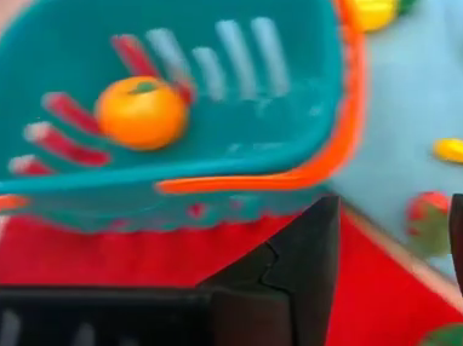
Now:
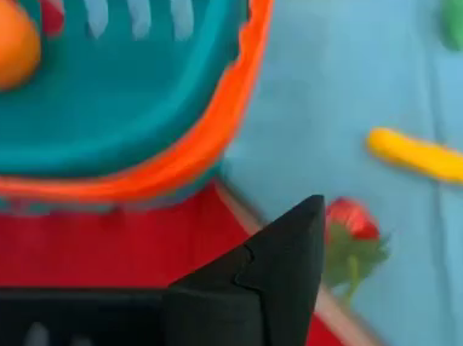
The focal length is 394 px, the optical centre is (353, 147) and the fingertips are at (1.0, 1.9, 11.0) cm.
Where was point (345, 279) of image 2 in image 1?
[437, 250]
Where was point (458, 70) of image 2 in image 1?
out of view
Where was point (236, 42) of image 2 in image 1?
[342, 86]
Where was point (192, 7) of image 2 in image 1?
[289, 72]
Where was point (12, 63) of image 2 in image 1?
[173, 127]
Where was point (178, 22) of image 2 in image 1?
[280, 83]
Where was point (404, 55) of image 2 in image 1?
[452, 83]
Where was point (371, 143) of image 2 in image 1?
[438, 150]
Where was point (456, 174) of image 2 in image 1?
out of view
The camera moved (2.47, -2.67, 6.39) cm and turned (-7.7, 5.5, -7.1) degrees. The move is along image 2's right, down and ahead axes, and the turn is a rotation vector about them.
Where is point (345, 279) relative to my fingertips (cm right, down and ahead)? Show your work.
In image 1: (437, 250)
Lens distortion: small
With the camera's turn undone = (437, 250) rotated by (7.7, -5.5, 7.1) degrees = (387, 201)
Parallax in y = 201 - 279 = -78 px
Pixels from centre = 201 - 147 = 54 px
Depth = (focal length * move down - pixels from centre * move ahead) / parallax = (394 * (-2.67) - 54 * 6.39) / (-78) = (-1051.98 - 345.06) / (-78) = -1397.04 / (-78) = 17.9 cm
Right of the camera = (x - centre x) * depth / focal length = (345 - 353) * 17.9 / 394 = -0.4 cm
Down from the camera = (y - centre y) * depth / focal length = (279 - 147) * 17.9 / 394 = 6.0 cm
Offset = (right, down, depth) - fingertips = (-0.4, 6.0, 17.9) - (1.0, 1.9, 11.0) = (-1.4, 4.1, 6.9) cm
Is that point where the fingertips would close? no
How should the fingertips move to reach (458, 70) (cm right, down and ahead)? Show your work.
In image 1: out of view, so can't triangulate
Depth ≈ 23.8 cm
Right of the camera = (x - centre x) * depth / focal length = (458 - 353) * 23.8 / 394 = 6.3 cm
Down from the camera = (y - centre y) * depth / focal length = (70 - 147) * 23.8 / 394 = -4.7 cm
Offset = (right, down, depth) - fingertips = (6.3, -4.7, 23.8) - (1.0, 1.9, 11.0) = (5.3, -6.6, 12.8) cm
Is that point where the fingertips would close? no
